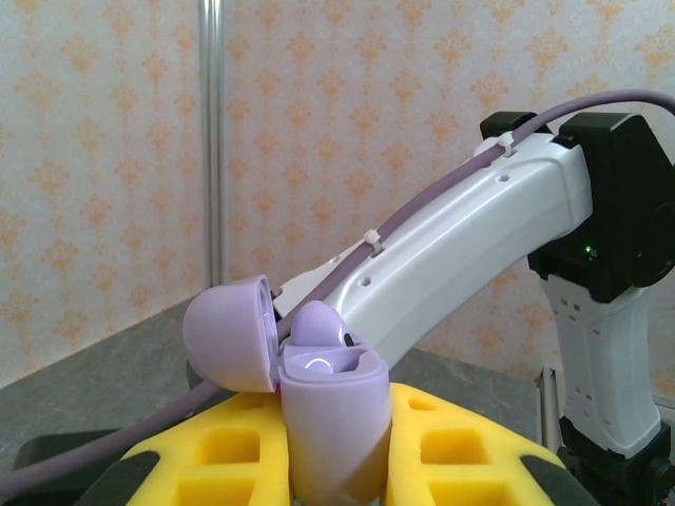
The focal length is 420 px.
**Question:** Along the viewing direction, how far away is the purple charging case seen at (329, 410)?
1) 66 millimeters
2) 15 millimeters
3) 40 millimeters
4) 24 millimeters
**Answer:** 1

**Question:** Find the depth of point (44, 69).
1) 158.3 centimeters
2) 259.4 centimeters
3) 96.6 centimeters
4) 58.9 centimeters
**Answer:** 4

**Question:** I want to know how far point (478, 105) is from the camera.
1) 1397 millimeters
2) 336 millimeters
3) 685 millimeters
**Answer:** 3

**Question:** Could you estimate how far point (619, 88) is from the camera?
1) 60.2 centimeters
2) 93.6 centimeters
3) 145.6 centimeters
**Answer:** 1

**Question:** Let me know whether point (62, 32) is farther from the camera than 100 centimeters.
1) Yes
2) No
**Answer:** 2

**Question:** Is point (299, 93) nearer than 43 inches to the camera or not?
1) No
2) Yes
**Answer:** 2

